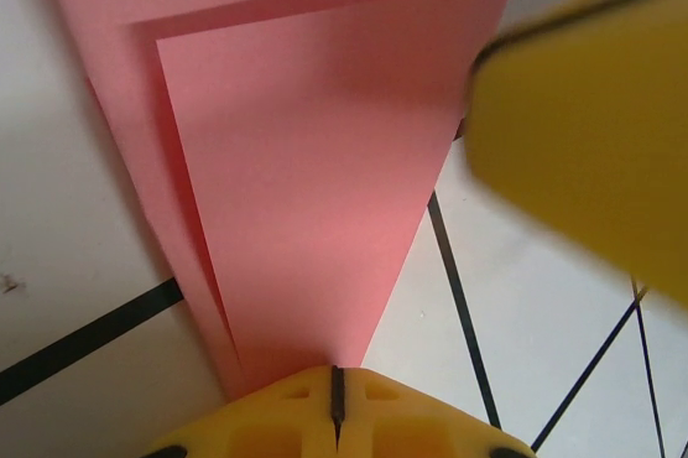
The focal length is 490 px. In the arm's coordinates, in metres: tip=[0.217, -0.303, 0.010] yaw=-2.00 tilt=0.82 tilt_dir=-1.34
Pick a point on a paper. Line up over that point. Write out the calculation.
Paper: at (276, 62)
Where the gripper would land: (325, 387)
Gap right in the image ~ -0.014 m
Gap up in the image ~ 0.061 m
Image right, in the arm's axes = (cos(yaw), sin(yaw)) = (cos(-2.00), sin(-2.00)) = (-0.416, -0.909)
Image up, in the arm's axes = (-sin(yaw), cos(yaw)) = (0.909, -0.416)
Move = gap right * image right + gap up * image up = -0.014 * (-0.416, -0.909) + 0.061 * (0.909, -0.416) = (0.061, -0.013) m
Target = tip + move = (0.217, -0.303) + (0.061, -0.013) = (0.278, -0.316) m
Length of the move = sqrt(0.061**2 + (-0.013)**2) = 0.062 m
Already lined up (within 0.02 m)? 0.062 >= 0.02, so no
